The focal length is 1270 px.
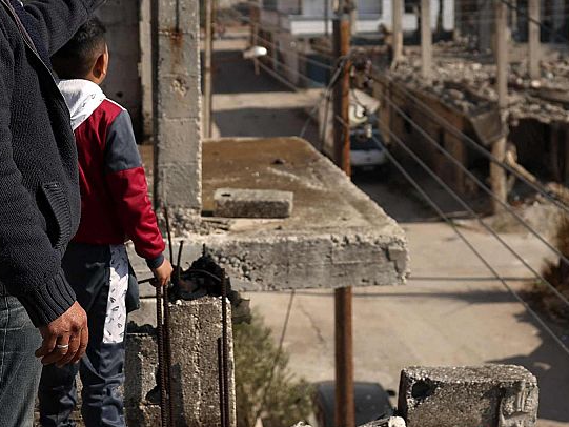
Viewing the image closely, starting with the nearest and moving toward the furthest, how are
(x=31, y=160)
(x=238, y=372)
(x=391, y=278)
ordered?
(x=31, y=160), (x=391, y=278), (x=238, y=372)

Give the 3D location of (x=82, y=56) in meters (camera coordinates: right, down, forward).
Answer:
(-0.70, -0.55, 4.51)

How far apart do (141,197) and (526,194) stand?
2259cm

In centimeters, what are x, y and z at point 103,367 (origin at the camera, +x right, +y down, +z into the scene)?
(-62, 53, 446)

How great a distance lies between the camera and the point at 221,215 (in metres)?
7.37

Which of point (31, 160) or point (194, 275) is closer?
point (31, 160)

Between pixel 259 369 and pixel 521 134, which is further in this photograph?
pixel 521 134

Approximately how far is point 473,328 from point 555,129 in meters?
10.7

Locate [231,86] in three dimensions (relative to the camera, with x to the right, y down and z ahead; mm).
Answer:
(-1782, -4352, 43890)

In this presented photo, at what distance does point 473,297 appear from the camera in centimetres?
1968

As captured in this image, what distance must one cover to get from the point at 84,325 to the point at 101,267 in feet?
4.70

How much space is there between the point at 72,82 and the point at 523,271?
18.1 metres

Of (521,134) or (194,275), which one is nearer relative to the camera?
(194,275)

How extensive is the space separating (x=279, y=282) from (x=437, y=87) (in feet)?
79.7

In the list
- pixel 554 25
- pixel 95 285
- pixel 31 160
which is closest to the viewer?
pixel 31 160

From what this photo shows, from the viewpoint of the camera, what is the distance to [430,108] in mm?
29704

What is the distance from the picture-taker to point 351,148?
31760mm

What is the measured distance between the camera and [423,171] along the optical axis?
3011 cm

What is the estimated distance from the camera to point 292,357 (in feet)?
51.3

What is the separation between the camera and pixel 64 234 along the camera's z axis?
3156 mm

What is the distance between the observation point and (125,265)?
4539 millimetres

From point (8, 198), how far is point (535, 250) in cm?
2081

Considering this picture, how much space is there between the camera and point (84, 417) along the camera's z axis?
444cm
